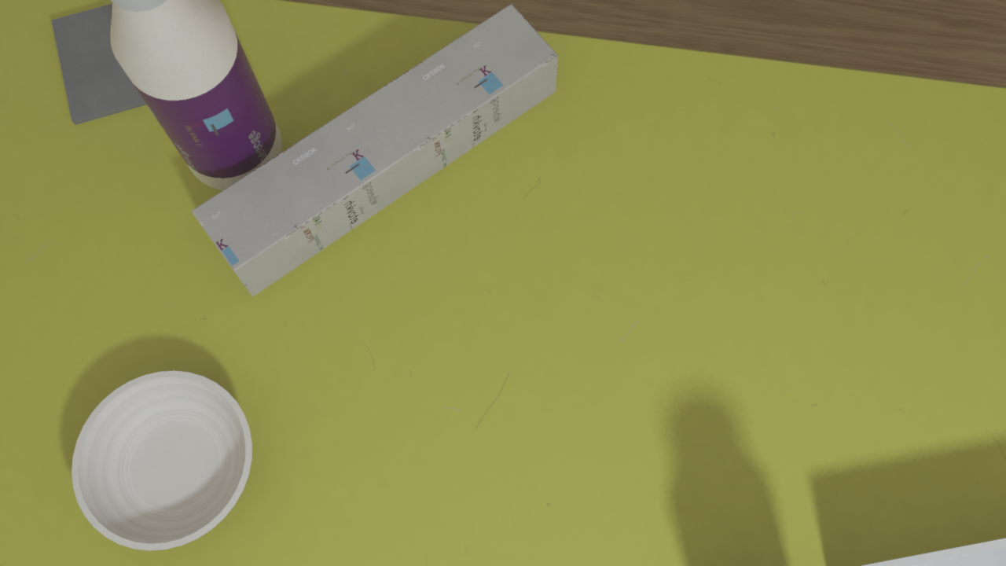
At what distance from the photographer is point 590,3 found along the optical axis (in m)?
1.634

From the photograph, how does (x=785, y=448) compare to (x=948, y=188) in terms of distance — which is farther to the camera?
(x=948, y=188)

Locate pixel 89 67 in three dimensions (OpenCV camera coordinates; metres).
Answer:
(-0.232, -0.121, 0.564)

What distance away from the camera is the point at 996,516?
1.569 feet

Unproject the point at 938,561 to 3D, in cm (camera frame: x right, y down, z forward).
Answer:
(20.3, 13.0, 46.8)

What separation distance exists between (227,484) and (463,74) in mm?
237

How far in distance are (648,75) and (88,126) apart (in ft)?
1.028

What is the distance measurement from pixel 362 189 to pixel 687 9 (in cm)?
124.9

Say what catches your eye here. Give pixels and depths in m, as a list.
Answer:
- bowl (162, 460): 0.488 m

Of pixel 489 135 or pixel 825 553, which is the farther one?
pixel 489 135

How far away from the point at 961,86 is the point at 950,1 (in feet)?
3.999

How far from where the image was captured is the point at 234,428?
0.484 m

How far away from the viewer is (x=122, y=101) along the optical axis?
556mm

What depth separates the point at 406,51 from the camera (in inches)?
22.46

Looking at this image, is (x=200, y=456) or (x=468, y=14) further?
(x=468, y=14)

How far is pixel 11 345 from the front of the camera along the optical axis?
0.513 meters

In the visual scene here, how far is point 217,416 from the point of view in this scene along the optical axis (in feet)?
1.608

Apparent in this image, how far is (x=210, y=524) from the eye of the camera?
0.458 m
